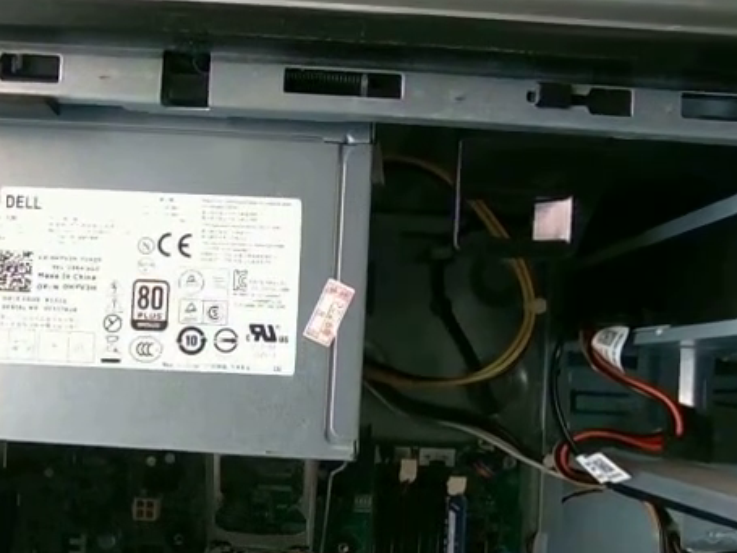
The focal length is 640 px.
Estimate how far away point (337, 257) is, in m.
0.154
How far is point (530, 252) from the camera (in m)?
0.160
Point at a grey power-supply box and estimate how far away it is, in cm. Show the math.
Position in the image: (99, 278)
Endpoints: (69, 443), (89, 113)
Apparent size = √((89 − 69)² + (443 − 113)²) = 331 px
Physical size ≈ 8.0 cm
Depth = focal length × physical size / apparent size = 640 × 8.0 / 331 = 15.5 cm
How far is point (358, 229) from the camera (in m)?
0.155
